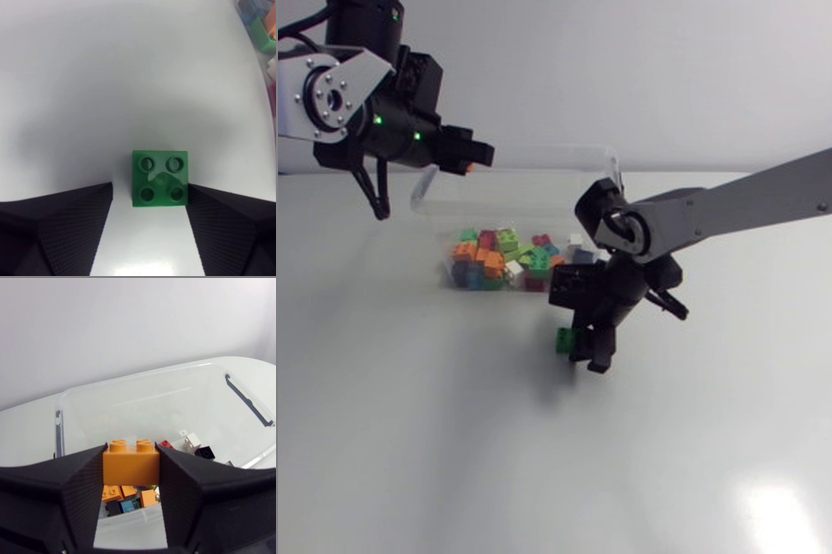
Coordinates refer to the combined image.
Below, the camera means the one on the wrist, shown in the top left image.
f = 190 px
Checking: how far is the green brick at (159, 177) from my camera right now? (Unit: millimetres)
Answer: Approximately 102 mm.
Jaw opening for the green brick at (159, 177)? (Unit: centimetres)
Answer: I'd put it at 3 cm.
